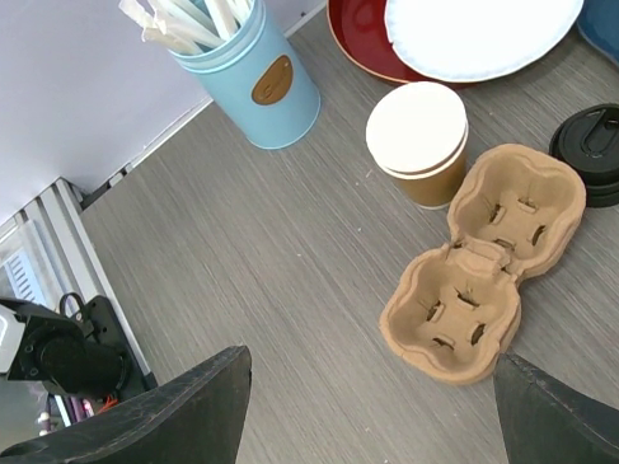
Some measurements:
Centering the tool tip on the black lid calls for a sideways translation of 20 cm to the right.
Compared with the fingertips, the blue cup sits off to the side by 12 cm to the left.
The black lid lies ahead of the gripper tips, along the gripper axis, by 32 cm.
